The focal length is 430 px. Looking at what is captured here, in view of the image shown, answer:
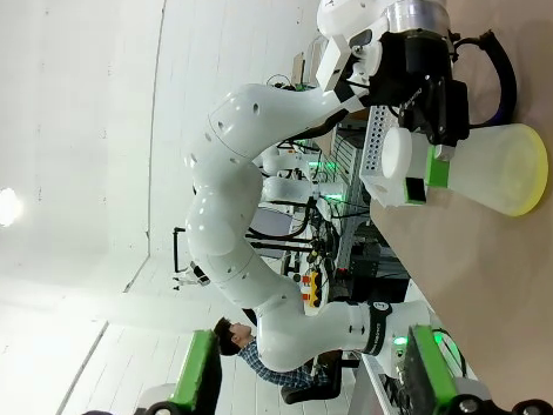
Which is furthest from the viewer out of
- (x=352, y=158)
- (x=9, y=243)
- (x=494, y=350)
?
(x=9, y=243)

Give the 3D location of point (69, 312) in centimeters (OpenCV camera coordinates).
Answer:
(-184.2, 90.1, 337.7)

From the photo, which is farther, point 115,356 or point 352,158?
point 115,356

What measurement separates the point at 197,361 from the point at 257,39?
4337 mm

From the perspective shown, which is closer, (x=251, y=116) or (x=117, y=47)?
(x=251, y=116)

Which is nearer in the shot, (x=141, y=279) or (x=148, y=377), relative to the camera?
(x=148, y=377)

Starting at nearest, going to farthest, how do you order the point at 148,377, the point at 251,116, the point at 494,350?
the point at 494,350 → the point at 251,116 → the point at 148,377

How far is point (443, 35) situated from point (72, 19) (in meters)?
4.274

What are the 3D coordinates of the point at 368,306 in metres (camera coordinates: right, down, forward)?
(0.207, 0.223, 0.929)

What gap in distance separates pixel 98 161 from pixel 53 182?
0.571 m

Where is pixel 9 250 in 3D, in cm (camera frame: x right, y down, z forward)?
(-300.8, 44.9, 410.7)

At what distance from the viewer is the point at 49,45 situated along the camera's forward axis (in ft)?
12.048

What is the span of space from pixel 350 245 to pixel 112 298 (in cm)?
265.2

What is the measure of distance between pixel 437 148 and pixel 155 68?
13.362 ft

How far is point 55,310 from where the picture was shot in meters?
3.343

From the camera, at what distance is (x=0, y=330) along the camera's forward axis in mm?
2893

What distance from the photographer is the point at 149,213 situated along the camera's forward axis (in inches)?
174.98

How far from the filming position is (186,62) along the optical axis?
158.43 inches

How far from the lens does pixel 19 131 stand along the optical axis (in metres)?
3.867

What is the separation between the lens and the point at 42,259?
161.34 inches

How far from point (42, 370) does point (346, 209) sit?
2.474 m

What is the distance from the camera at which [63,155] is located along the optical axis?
4.066 m

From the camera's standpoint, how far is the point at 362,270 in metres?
2.111
